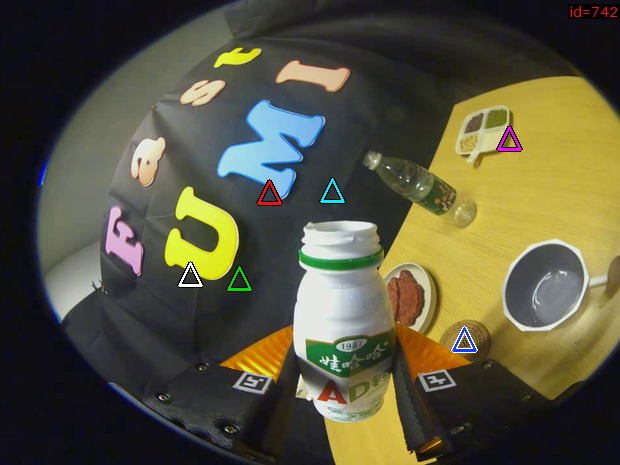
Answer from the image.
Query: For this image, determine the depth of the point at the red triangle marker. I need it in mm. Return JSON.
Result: {"value_mm": 664}
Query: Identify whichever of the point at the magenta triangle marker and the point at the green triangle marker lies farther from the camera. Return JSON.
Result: {"value": "point at the green triangle marker"}
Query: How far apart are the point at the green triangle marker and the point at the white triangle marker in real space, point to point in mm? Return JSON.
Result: {"value_mm": 216}
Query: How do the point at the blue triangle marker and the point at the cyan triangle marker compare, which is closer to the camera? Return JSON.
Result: {"value": "point at the blue triangle marker"}
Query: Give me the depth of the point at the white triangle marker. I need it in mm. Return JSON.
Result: {"value_mm": 707}
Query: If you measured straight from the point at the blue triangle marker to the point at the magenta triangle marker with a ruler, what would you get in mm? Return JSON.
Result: {"value_mm": 430}
